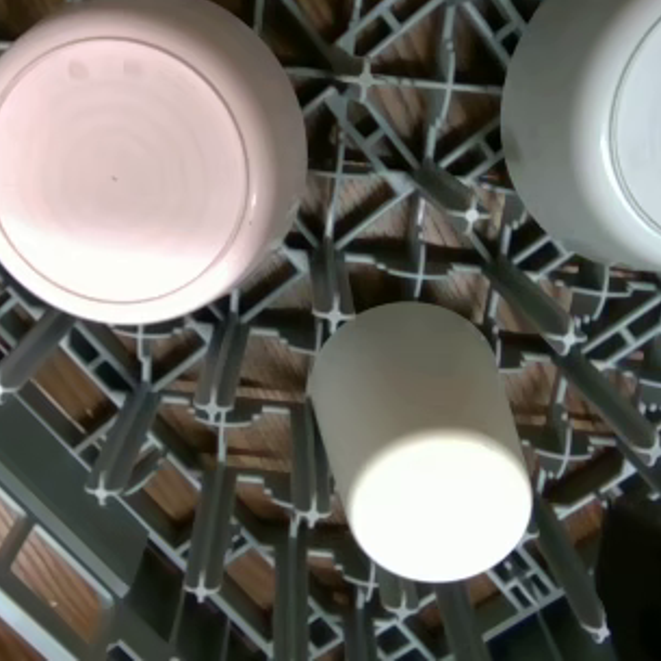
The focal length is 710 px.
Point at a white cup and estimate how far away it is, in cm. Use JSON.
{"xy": [415, 415], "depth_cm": 21.6}
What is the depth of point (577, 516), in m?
0.342
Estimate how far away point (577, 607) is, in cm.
27.0
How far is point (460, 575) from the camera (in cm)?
22.2
